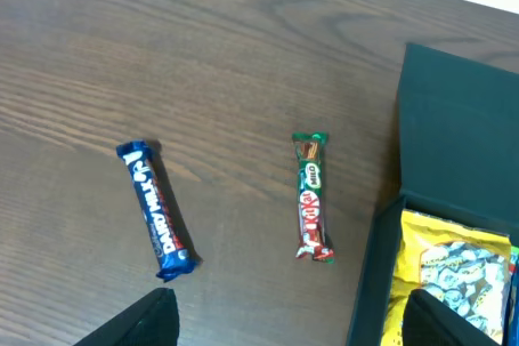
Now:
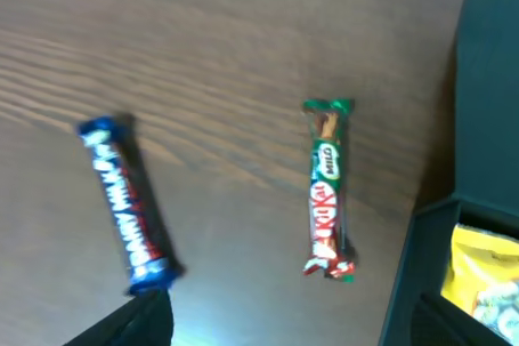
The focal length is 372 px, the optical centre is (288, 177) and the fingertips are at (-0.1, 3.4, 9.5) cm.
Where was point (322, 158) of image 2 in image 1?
[308, 174]
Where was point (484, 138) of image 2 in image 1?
[419, 156]
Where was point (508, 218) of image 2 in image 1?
[437, 206]
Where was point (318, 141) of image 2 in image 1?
[305, 161]
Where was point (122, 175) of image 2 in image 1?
[154, 184]
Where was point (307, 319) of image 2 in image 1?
[299, 294]
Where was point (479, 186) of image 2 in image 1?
[418, 184]
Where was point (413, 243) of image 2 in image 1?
[375, 235]
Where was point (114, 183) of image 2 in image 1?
[149, 190]
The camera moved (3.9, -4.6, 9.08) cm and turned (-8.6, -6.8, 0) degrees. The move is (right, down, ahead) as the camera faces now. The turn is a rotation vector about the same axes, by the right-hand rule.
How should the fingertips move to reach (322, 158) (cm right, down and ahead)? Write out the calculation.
Same point in image 1: (308, 174)
Lens distortion: small
Without the rotation = (308, 174) rotated by (8.6, 6.8, 0) degrees = (353, 117)
Disparity in y = 117 - 158 = -41 px
Pixels from centre = 117 - 177 = -60 px
Depth = (focal length * move down - pixels from centre * move ahead) / disparity = (372 * (-4.6) - (-60) * 9.08) / (-41) = (-1711.2 - (-544.8)) / (-41) = -1166.4 / (-41) = 28.4 cm
Right of the camera = (x - centre x) * depth / focal length = (322 - 288) * 28.4 / 372 = 2.6 cm
Down from the camera = (y - centre y) * depth / focal length = (158 - 177) * 28.4 / 372 = -1.5 cm
From the fingertips = (right, down, depth) - fingertips = (2.6, -1.5, 28.4) - (-0.1, 3.4, 9.5) = (2.7, -4.9, 18.9) cm
Is that point where the fingertips would close? no
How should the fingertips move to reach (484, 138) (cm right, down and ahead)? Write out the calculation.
Same point in image 1: (419, 156)
Lens distortion: small
Without the rotation = (419, 156) rotated by (8.6, 6.8, 0) degrees = (474, 96)
Disparity in y = 96 - 138 = -42 px
Pixels from centre = 96 - 177 = -81 px
Depth = (focal length * move down - pixels from centre * move ahead) / disparity = (372 * (-4.6) - (-81) * 9.08) / (-42) = (-1711.2 - (-735.48)) / (-42) = -975.72 / (-42) = 23.2 cm
Right of the camera = (x - centre x) * depth / focal length = (484 - 288) * 23.2 / 372 = 12.2 cm
Down from the camera = (y - centre y) * depth / focal length = (138 - 177) * 23.2 / 372 = -2.4 cm
From the fingertips = (right, down, depth) - fingertips = (12.2, -2.4, 23.2) - (-0.1, 3.4, 9.5) = (12.3, -5.8, 13.7) cm
Is that point where the fingertips would close? no
